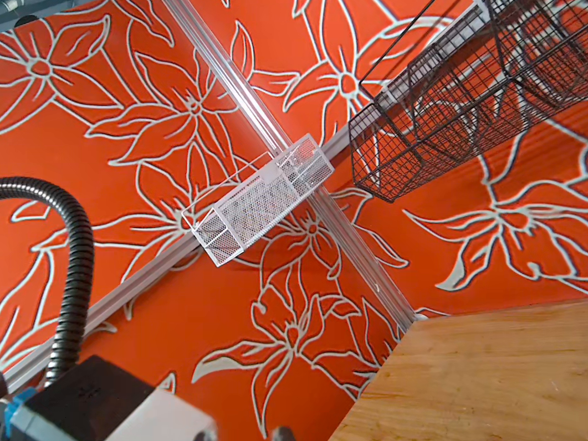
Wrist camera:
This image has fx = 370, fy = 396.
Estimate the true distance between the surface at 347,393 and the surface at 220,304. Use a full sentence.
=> Measured point to point, the surface at 347,393 and the surface at 220,304 are 12.6 in apart.
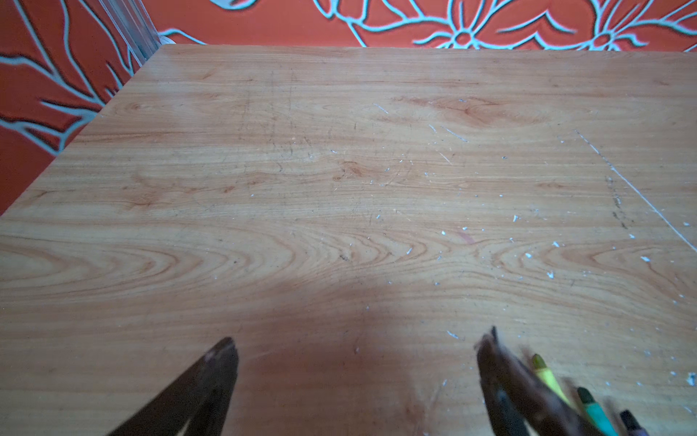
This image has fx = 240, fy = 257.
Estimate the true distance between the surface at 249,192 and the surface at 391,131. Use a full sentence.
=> Measured point to point, the surface at 249,192 and the surface at 391,131 are 6.3 in apart.
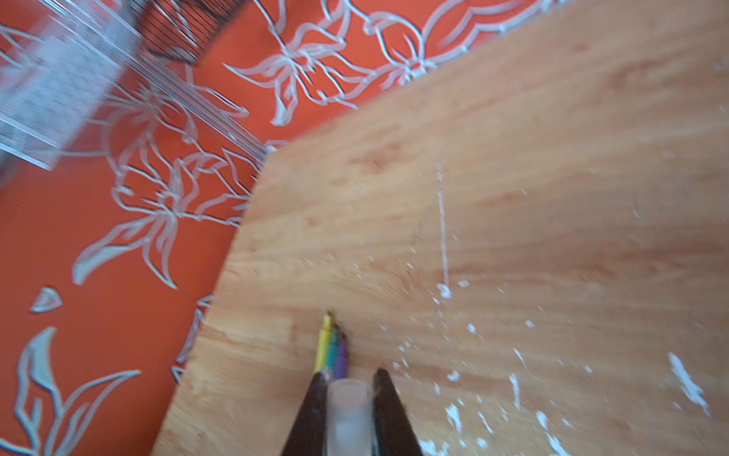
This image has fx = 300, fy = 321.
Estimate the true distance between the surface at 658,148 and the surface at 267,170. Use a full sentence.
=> Measured point to point, the surface at 658,148 and the surface at 267,170 are 28.8 in apart.
